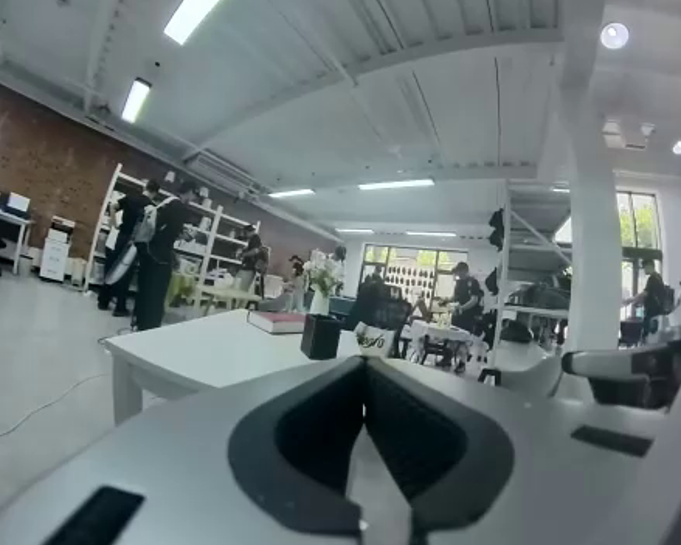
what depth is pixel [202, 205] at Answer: around 4.07 m
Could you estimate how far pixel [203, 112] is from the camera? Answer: around 2.65 m
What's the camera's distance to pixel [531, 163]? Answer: around 2.32 m
